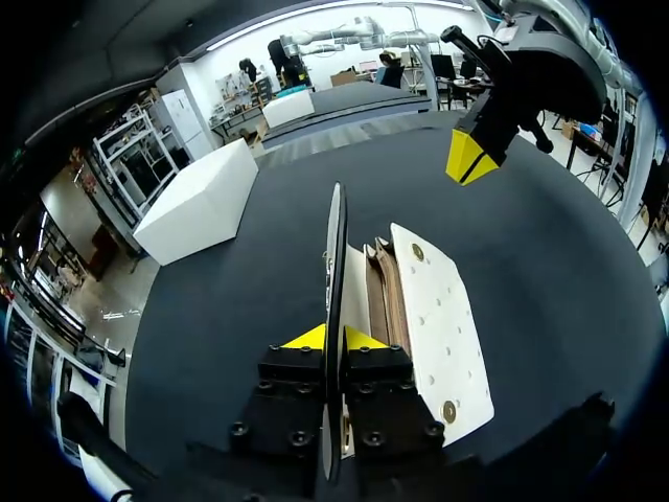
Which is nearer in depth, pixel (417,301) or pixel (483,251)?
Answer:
Pixel (417,301).
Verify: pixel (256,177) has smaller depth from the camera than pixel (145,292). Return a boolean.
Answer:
True
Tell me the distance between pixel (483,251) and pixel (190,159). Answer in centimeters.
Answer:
Roughly 479.1 cm.
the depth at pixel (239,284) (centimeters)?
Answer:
Roughly 39.8 cm.
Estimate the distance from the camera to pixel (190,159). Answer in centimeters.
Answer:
Roughly 347.9 cm.
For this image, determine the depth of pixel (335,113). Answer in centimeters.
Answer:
Roughly 112.5 cm.
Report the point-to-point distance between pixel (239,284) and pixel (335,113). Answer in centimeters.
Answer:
Roughly 114.5 cm.
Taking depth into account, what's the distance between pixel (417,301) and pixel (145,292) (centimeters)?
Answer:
Roughly 310.1 cm.
